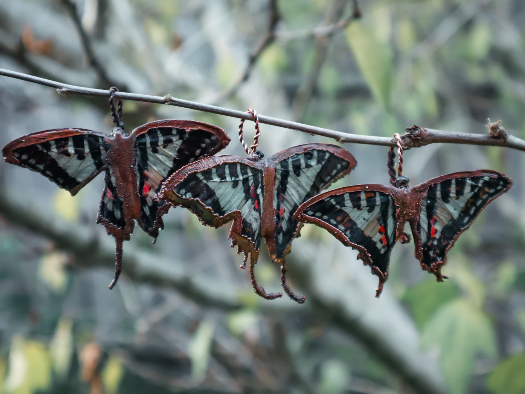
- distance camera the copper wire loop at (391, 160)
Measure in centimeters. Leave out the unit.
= 18.9
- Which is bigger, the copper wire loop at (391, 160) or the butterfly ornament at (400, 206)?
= butterfly ornament
